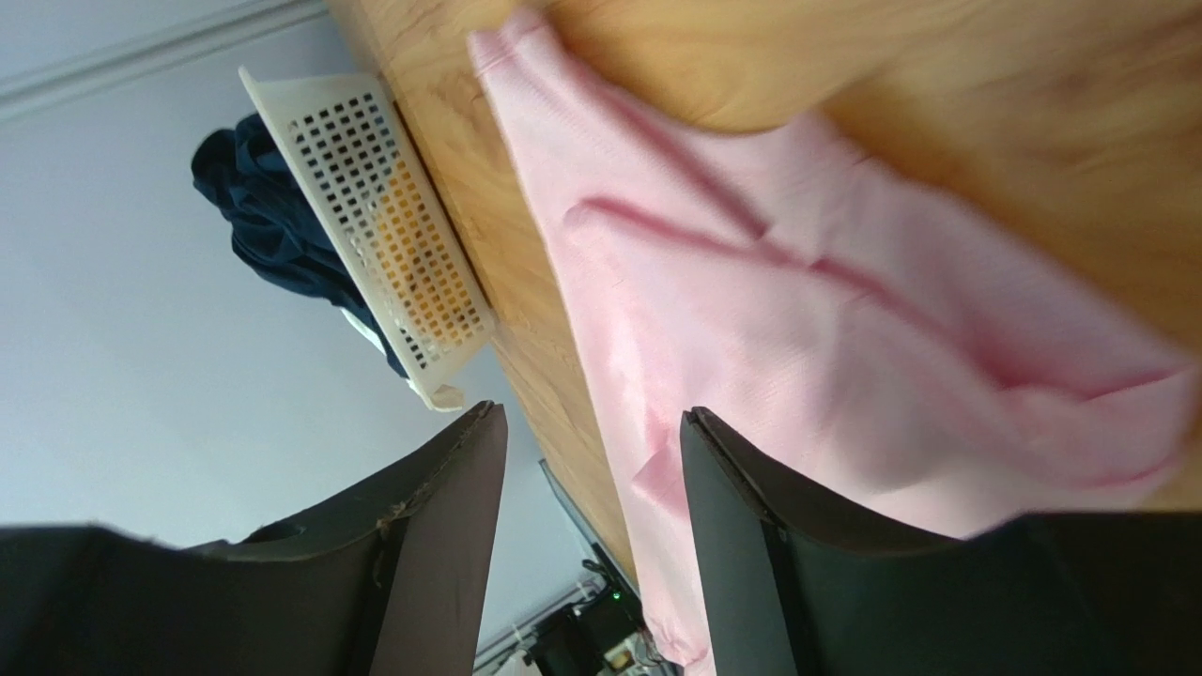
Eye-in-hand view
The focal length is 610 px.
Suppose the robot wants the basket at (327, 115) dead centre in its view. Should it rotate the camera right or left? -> left
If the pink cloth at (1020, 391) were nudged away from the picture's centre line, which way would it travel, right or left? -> right
